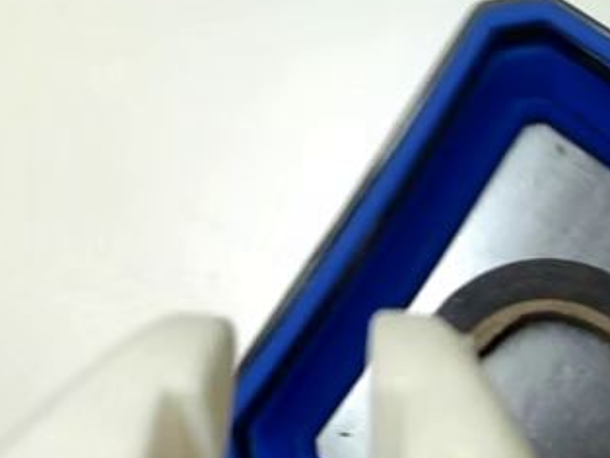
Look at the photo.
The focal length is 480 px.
Operator: What depth would a depth sensor at the camera report for the surface at (193,303) in meters?
Robot: 0.233m
Operator: Quick one: depth of the surface at (278,257) in meters?
Robot: 0.229m
Operator: Find the real distance, not the image one, between the surface at (193,303) and the surface at (72,253). Give it in meters.
Robot: 0.067m
Operator: What's the spatial distance between the surface at (278,257) and the surface at (329,200) in meters?
Robot: 0.036m
Operator: What is the distance between the camera and the surface at (72,253) in meters?
Robot: 0.238m
Operator: Say the depth of the surface at (329,200). Give it in meters.
Robot: 0.229m
